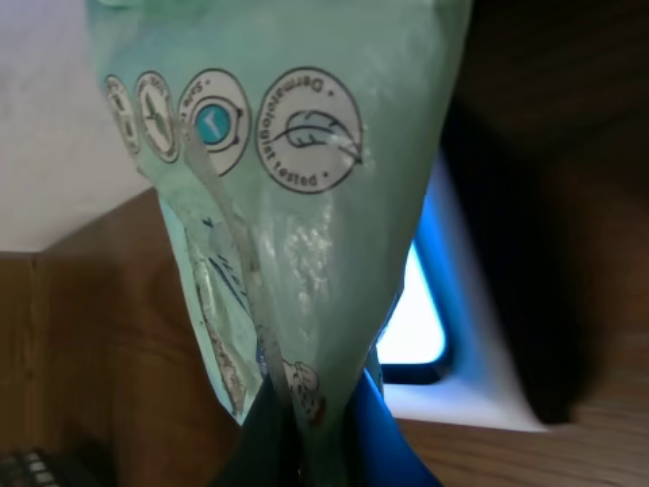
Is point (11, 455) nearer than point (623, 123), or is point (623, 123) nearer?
point (623, 123)

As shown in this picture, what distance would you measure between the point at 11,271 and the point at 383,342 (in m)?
0.828

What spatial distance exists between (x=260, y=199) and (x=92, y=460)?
57.7 cm

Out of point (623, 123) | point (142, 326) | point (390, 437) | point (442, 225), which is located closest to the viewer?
point (390, 437)

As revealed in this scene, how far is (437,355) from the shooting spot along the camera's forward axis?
0.389ft

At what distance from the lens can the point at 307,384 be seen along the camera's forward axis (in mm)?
74

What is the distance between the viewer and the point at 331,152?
0.070 metres

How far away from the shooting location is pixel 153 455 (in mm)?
394

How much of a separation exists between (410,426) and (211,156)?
0.171 m

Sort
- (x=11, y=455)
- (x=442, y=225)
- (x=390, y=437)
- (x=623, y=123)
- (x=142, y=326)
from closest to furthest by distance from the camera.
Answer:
(x=390, y=437)
(x=442, y=225)
(x=623, y=123)
(x=142, y=326)
(x=11, y=455)

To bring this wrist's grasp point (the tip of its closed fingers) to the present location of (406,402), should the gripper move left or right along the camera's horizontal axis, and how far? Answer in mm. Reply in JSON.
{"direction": "right", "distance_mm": 28}

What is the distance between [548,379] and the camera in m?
0.154

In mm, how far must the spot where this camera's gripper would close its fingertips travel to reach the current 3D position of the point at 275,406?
21

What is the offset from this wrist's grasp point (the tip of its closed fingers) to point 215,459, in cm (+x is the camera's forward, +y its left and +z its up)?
(22.4, 7.6, -12.4)

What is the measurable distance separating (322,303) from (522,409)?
0.077 metres

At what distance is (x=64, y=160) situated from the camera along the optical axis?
0.326 m

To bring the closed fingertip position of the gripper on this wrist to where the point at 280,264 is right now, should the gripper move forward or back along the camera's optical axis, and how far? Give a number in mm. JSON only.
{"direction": "back", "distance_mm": 22}

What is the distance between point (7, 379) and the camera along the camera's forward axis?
0.717 meters

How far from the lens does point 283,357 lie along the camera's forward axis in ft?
0.246

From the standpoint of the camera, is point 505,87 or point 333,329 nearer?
point 333,329

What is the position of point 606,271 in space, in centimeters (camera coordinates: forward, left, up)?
(15.1, -9.5, -0.9)

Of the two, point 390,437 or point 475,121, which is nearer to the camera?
point 390,437

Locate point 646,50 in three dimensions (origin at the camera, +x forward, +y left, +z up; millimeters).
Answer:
(145, -105, 63)

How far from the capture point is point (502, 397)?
0.375ft

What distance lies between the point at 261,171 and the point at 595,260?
132mm

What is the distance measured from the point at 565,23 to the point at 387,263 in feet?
0.472

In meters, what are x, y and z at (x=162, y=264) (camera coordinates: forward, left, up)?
(0.393, 0.147, -0.019)
